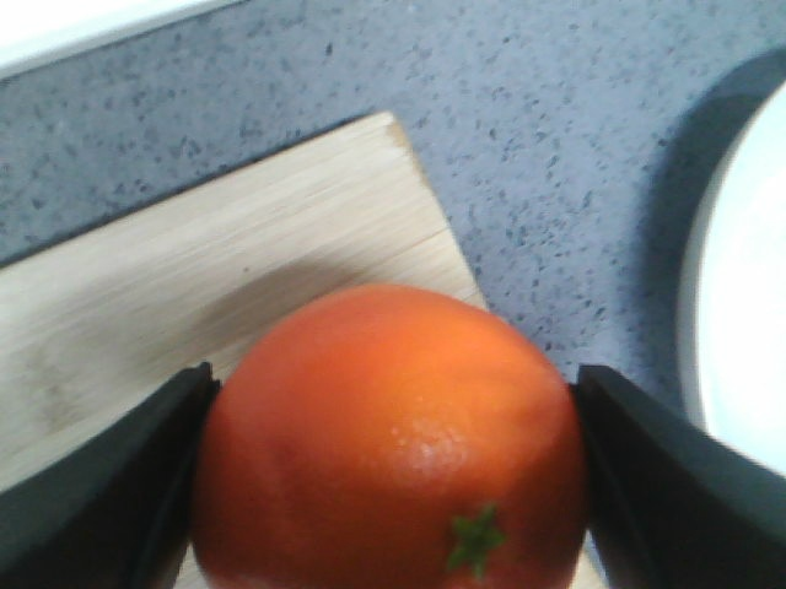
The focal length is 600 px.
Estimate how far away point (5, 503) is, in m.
0.068
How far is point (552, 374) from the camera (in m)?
0.105
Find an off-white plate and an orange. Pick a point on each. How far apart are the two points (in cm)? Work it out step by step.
Off-white plate: at (732, 288), depth ≈ 19.8 cm
Orange: at (391, 442), depth ≈ 8.3 cm
Offset in the image plane ≈ 11.2 cm
Depth offset = 19.8 - 8.3 = 11.5 cm
Total distance = √(offset in the image plane² + depth offset²) = √(11.2² + 11.5²) = 16.1 cm
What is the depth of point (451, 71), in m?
0.179
